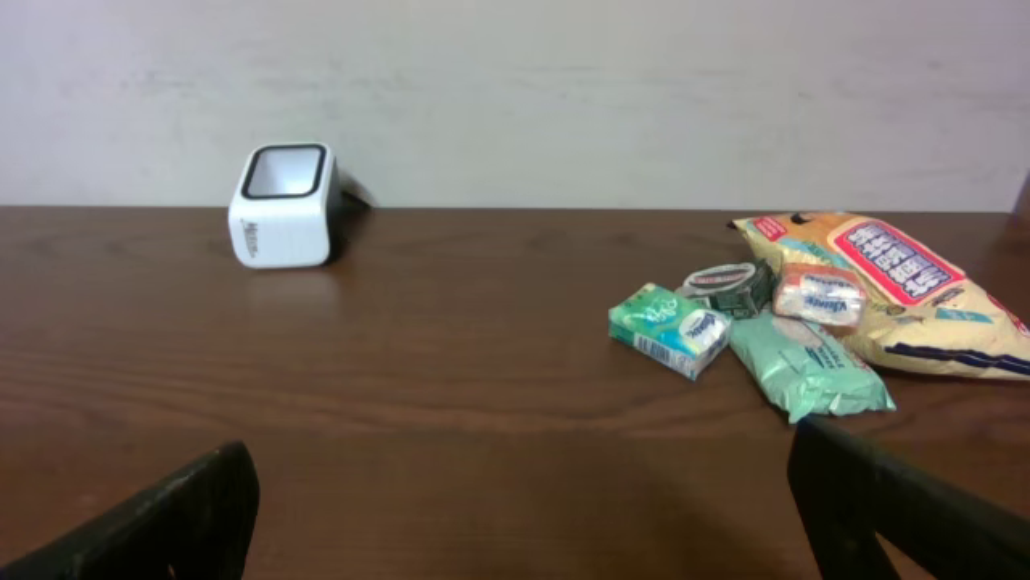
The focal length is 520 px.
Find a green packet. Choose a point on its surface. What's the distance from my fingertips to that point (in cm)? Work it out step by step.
Where the fingertips would meet: at (509, 479), depth ≈ 9.5 cm
Green packet: at (663, 323), depth ≈ 37.4 cm
Ahead = object depth − fingertip depth = 37.4 − 9.5 = 27.9 cm
Right of the fingertips ≈ 11.0 cm
Down from the fingertips ≈ -1.0 cm
Straight-line distance = √(ahead² + right² + down²) = √(27.9² + 11.0² + (-1.0)²) = 30.0 cm
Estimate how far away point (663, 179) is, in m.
0.580
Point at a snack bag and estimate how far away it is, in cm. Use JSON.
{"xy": [939, 329], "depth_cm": 32.7}
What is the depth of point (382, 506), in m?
0.278
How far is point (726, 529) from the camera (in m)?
0.264
